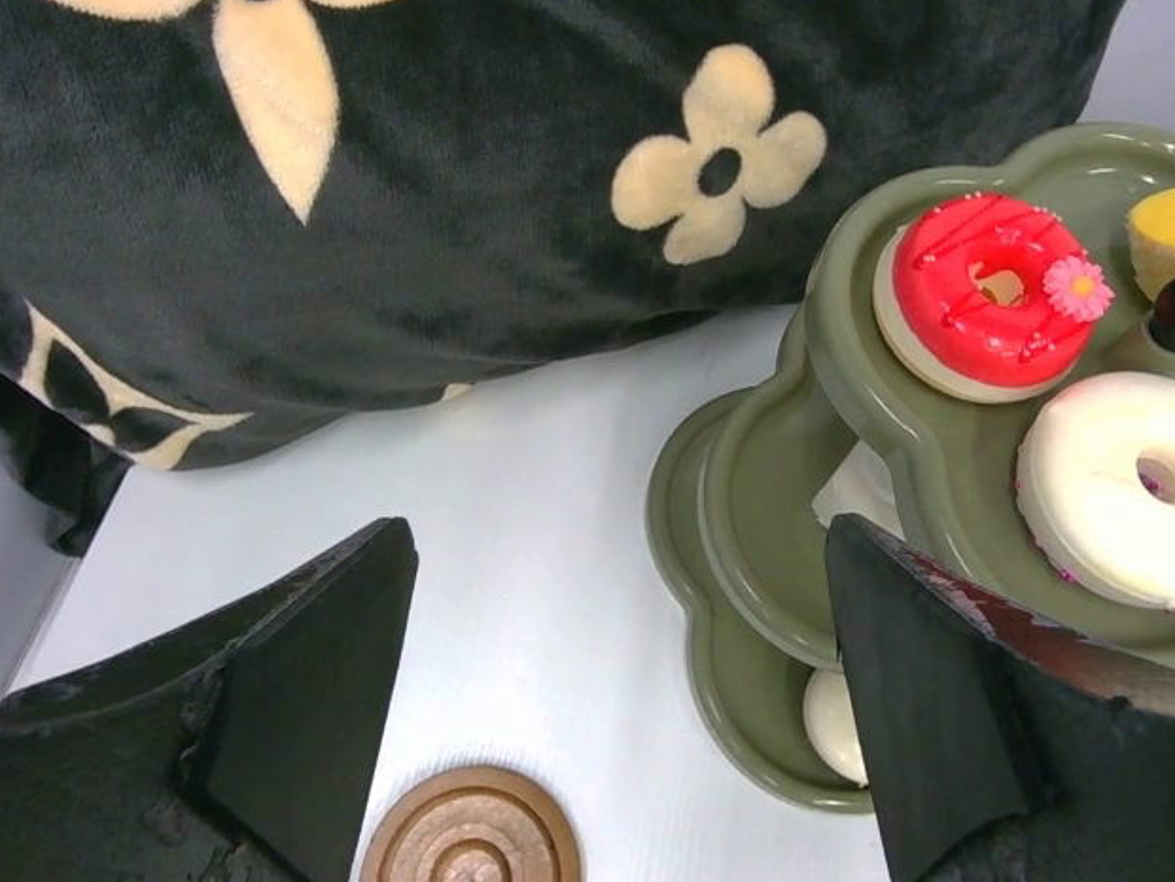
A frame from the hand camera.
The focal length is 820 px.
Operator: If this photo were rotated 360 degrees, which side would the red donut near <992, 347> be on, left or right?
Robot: right
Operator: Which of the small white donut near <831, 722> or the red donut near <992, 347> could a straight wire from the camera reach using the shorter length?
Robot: the red donut
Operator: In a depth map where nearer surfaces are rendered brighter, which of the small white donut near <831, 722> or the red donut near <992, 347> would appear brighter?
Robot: the red donut
